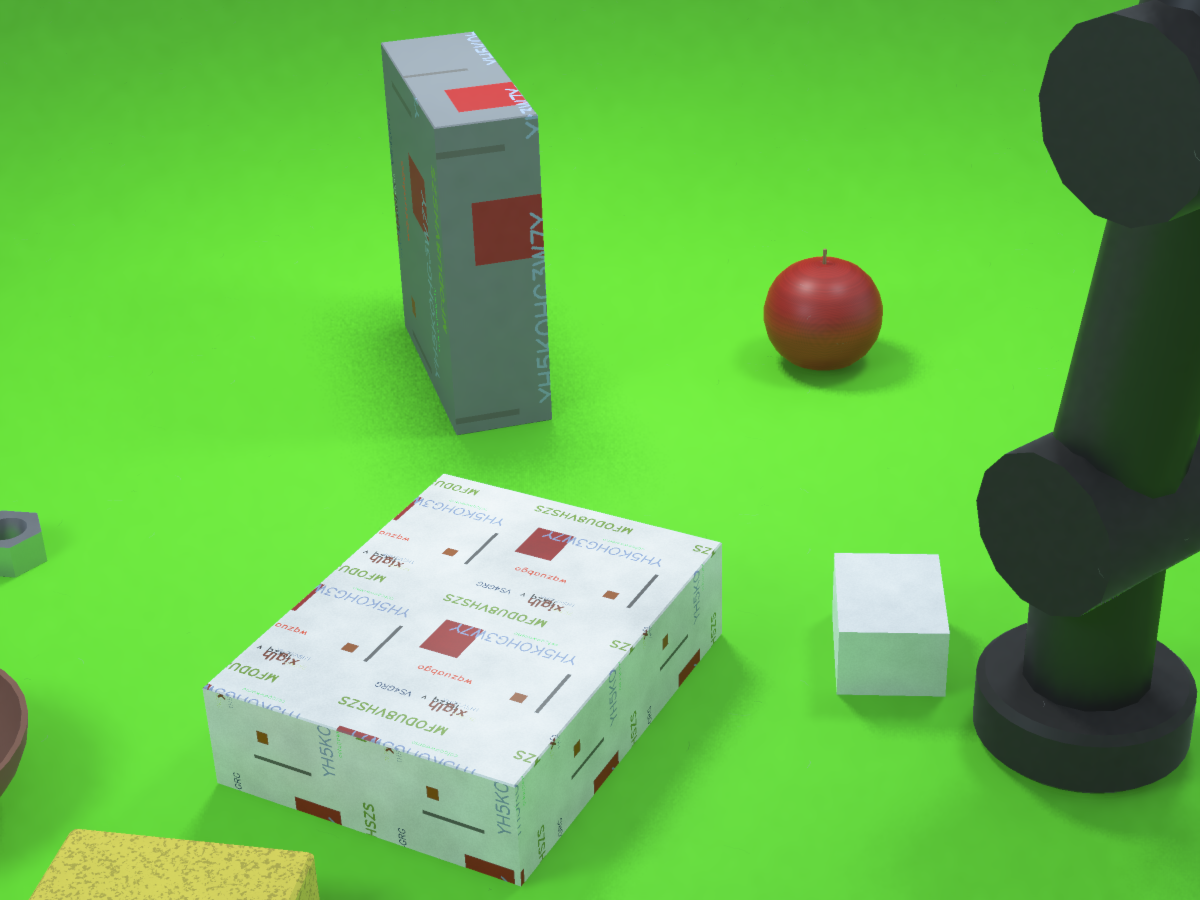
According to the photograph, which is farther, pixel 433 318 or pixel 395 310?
pixel 395 310

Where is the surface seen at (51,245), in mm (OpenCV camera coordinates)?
(-428, -159, 1560)

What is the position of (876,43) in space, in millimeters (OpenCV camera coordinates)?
(266, -391, 1922)

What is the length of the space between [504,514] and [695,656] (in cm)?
12.9

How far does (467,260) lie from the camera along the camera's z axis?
1222 mm

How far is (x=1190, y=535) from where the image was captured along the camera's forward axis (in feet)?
3.000

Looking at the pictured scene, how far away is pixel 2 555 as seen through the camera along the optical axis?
3.749 feet

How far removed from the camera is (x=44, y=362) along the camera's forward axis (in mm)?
1386

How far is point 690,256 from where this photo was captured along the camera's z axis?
4.947 feet

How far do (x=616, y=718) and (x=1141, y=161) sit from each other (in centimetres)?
38.3

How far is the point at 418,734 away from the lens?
91.7cm

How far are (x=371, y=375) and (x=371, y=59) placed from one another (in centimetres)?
65.9

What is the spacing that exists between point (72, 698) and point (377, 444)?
11.58 inches

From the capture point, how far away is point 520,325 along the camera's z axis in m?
1.254

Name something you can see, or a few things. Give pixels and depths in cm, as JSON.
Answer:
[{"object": "block", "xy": [889, 625], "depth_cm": 101.5}]

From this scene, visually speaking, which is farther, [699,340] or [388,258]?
[388,258]

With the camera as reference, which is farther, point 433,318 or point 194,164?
point 194,164

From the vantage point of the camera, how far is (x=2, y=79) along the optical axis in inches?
75.00
